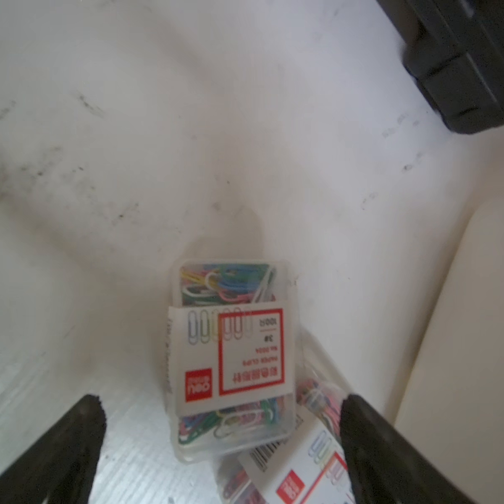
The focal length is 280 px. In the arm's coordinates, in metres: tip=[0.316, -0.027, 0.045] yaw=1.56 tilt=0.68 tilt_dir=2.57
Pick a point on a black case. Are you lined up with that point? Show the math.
Black case: at (497, 58)
Where the gripper would land if lowered straight down: (216, 402)
Error right in the image ≈ 0.147 m
Error up in the image ≈ 0.148 m
Image right, in the arm's axes = (cos(yaw), sin(yaw)) = (cos(1.56), sin(1.56)) = (0.011, 1.000)
Image up, in the arm's axes = (-sin(yaw), cos(yaw)) = (-1.000, 0.011)
Move = error right × image right + error up × image up = 0.147 × (0.011, 1.000) + 0.148 × (-1.000, 0.011) = (-0.146, 0.149) m
New position = tip + move = (0.316, -0.027) + (-0.146, 0.149) = (0.170, 0.122) m
Distance to move = √((-0.146)² + 0.149²) = 0.209 m
Lined up (within 0.02 m)? 0.209 ≥ 0.02, so no
